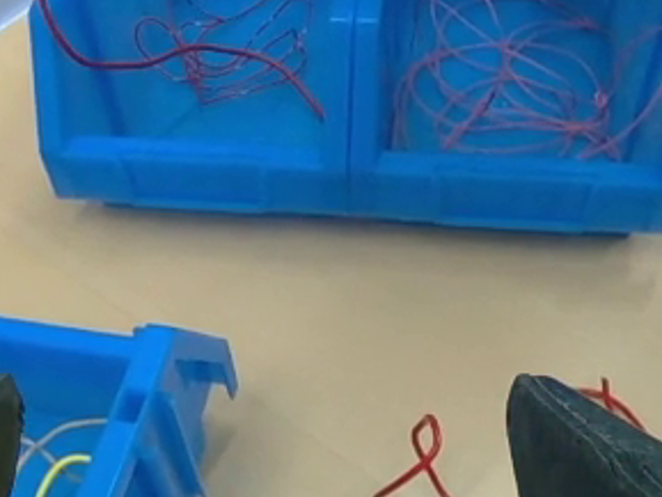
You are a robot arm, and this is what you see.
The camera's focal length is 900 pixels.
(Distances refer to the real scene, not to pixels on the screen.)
distance from the spot at pixel 294,108 to the spot at pixel 621,184 = 202 mm
line length the spot at pixel 95,399 to the spot at pixel 312,202 = 141 mm
depth margin the spot at pixel 294,108 over the spot at pixel 621,184 = 124 mm
the spot at pixel 621,259 vs the spot at pixel 95,399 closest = the spot at pixel 95,399
